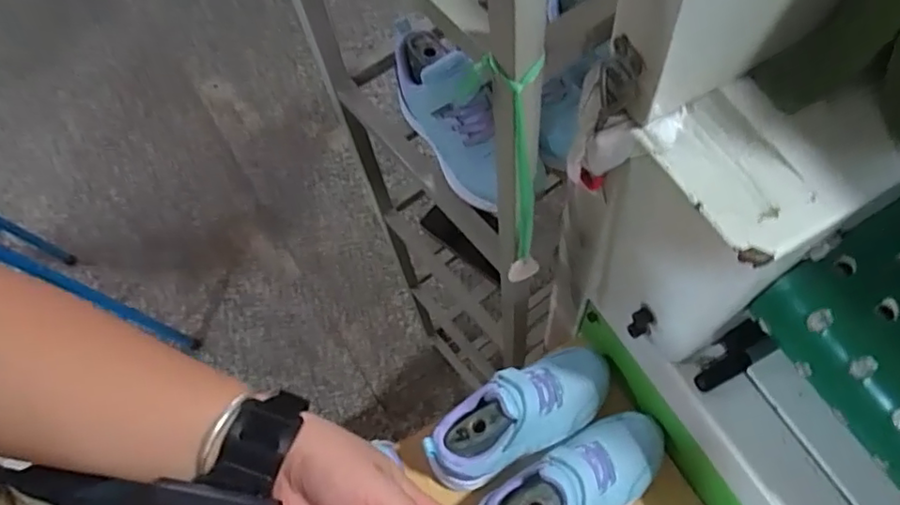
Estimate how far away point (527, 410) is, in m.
0.481
